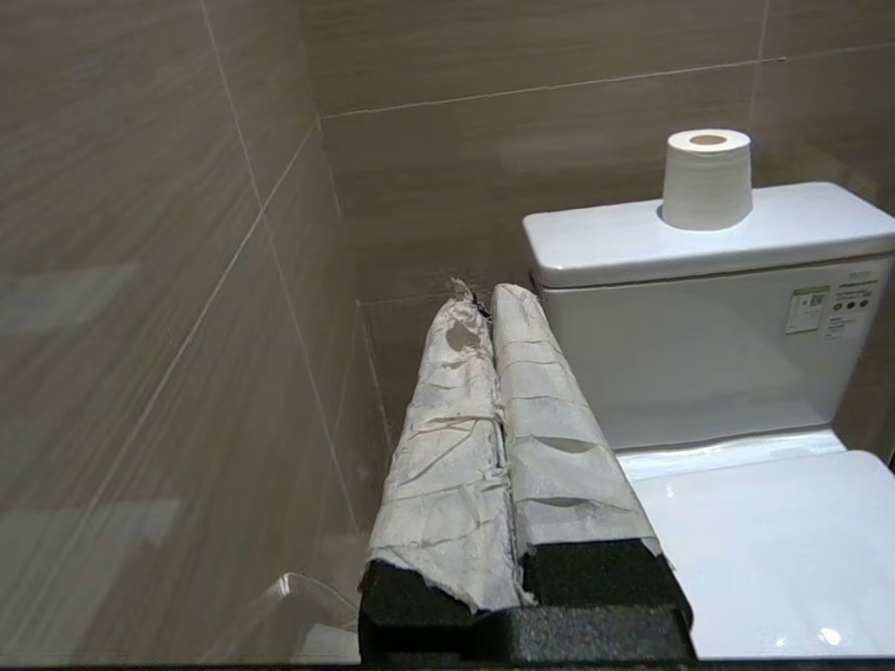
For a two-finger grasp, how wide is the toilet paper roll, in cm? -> Looks like 9.6 centimeters.
